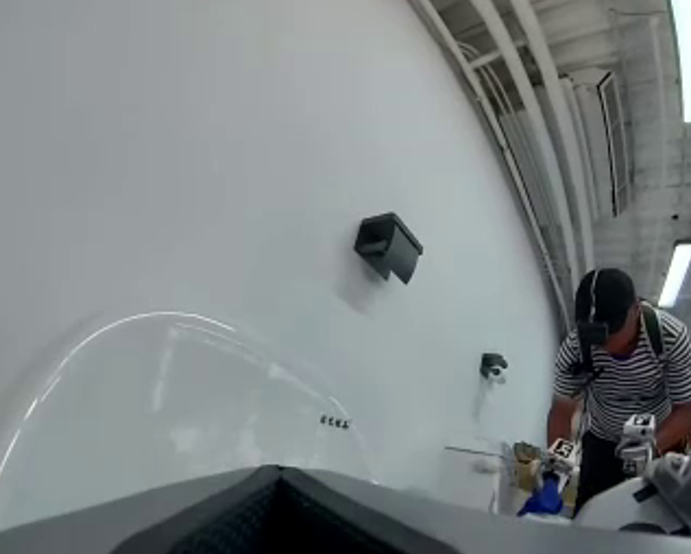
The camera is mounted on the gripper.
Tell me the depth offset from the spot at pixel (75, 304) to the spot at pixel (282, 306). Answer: About 31.1cm.
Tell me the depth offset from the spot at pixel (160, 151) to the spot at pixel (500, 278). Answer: About 131.5cm.
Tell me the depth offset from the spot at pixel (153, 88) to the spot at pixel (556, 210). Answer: About 200.6cm.
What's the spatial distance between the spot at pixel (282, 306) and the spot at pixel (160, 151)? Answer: About 40.4cm.
